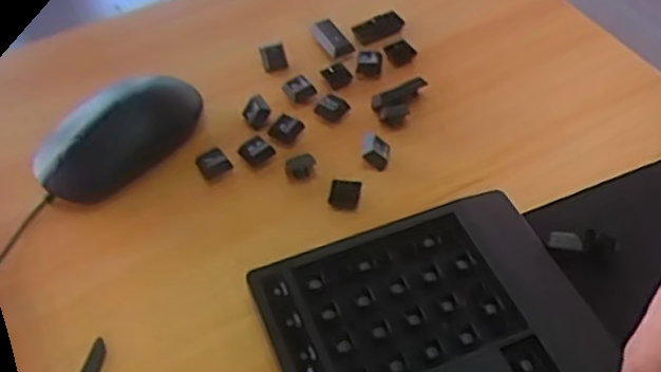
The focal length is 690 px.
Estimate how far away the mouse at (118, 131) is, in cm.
43.9
